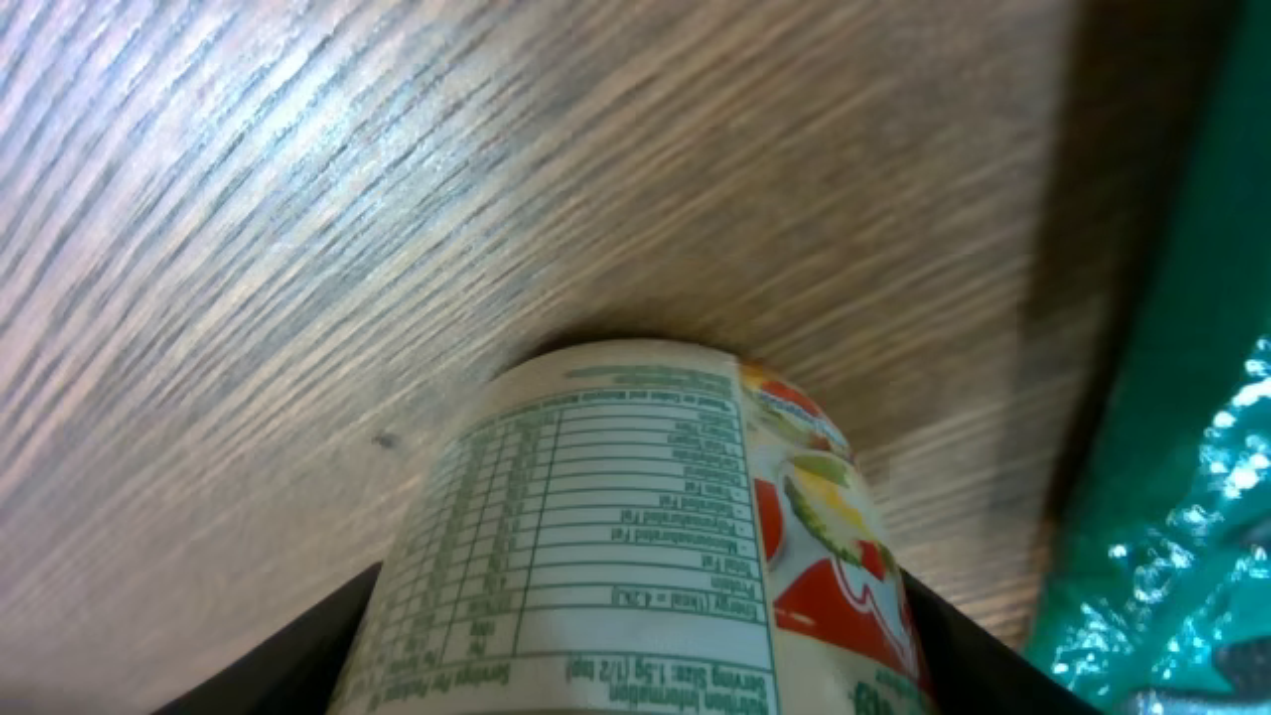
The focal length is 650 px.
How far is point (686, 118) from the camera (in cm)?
7.1
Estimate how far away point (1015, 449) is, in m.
0.09
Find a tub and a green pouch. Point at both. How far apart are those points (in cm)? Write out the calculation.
Tub: at (636, 527), depth ≈ 6.4 cm
Green pouch: at (1172, 497), depth ≈ 8.1 cm
Offset across the image ≈ 6.8 cm
Depth offset = 8.1 - 6.4 = 1.7 cm
Total distance = √(offset across the image² + depth offset²) = √(6.8² + 1.7²) = 7.0 cm
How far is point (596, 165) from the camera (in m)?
0.08
